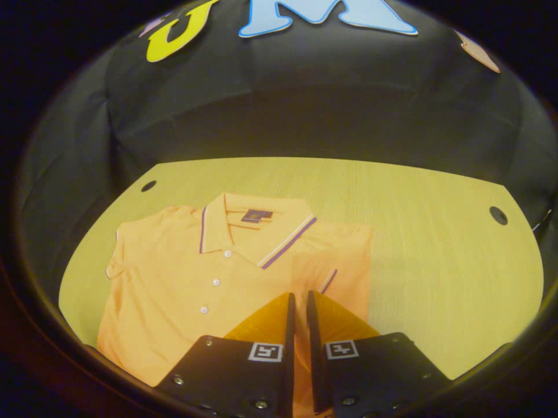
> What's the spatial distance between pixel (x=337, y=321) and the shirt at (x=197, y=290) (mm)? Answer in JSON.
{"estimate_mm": 162}
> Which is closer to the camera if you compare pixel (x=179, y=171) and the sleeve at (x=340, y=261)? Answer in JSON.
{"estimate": "sleeve at (x=340, y=261)"}
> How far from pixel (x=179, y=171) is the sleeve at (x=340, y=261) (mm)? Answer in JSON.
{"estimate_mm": 487}
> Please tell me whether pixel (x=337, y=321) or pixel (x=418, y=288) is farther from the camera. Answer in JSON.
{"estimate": "pixel (x=418, y=288)"}
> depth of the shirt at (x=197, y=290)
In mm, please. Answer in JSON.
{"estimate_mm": 182}
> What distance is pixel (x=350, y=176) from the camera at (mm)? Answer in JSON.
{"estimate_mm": 319}
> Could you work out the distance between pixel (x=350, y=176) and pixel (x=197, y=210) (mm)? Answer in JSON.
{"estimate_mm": 283}
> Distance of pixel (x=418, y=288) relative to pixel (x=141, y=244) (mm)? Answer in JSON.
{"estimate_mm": 407}
